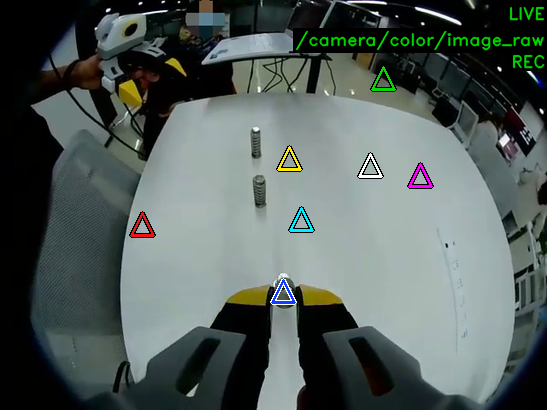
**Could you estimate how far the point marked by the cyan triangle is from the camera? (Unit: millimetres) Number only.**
252

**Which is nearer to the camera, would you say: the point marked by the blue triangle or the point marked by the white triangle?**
point marked by the blue triangle

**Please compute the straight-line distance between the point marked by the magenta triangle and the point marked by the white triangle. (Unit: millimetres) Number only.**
149

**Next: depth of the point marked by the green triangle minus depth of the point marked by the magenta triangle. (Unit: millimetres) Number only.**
2705

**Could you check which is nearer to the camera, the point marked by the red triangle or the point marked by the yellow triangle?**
point marked by the red triangle

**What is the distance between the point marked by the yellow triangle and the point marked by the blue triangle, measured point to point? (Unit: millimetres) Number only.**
240

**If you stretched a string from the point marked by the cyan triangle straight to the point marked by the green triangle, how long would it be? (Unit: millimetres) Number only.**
4906

